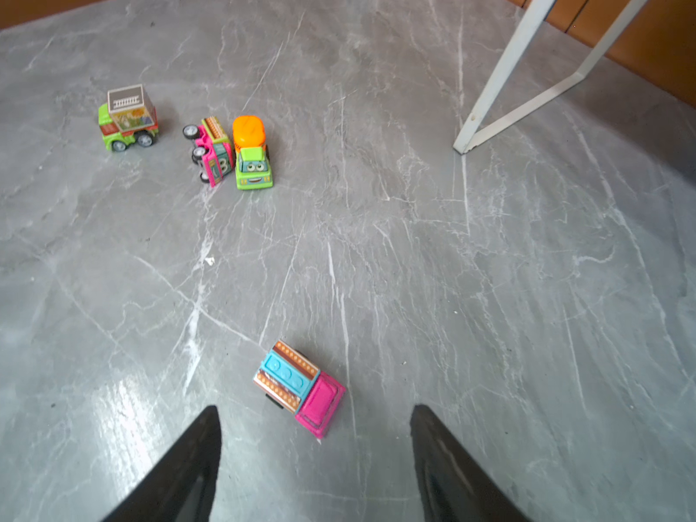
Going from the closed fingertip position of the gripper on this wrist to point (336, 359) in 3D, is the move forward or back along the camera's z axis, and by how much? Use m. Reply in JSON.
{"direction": "forward", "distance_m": 0.101}

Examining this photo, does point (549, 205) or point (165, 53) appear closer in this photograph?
point (549, 205)

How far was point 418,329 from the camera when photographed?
8.34 inches

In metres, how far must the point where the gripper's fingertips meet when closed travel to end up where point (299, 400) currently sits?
0.062

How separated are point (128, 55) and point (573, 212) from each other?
47.3 centimetres

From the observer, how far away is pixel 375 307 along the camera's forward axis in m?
0.214

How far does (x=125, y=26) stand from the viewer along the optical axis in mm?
317

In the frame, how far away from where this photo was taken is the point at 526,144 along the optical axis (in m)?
0.304

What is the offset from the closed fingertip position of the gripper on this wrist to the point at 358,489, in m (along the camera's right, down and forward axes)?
(0.017, 0.072, 0.074)

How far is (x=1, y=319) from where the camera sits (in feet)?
0.572

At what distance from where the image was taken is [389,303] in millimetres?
217

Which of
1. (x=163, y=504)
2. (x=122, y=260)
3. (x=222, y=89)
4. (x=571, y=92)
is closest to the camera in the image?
(x=163, y=504)

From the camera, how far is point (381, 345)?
0.204 meters

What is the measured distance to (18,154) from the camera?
0.747ft

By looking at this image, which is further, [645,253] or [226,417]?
[645,253]

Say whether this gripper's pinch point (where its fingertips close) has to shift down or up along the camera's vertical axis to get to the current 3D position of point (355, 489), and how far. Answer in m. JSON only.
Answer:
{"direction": "down", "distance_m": 0.072}

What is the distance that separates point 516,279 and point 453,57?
264 millimetres

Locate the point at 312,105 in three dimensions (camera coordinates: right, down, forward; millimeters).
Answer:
(-38, -150, 294)

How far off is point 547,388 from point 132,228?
31.4 centimetres

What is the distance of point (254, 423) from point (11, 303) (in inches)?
7.41

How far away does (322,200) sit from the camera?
0.811 ft

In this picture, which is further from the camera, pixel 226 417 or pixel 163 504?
pixel 226 417

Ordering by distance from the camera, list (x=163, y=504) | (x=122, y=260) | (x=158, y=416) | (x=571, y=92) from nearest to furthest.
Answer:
(x=163, y=504), (x=158, y=416), (x=122, y=260), (x=571, y=92)

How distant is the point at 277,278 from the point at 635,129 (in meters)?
0.388

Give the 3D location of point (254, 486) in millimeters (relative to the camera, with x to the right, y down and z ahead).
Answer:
(-53, 117, 162)

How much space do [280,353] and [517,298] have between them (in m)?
0.178

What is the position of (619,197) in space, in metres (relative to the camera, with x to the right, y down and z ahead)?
(0.237, -0.053, 0.288)
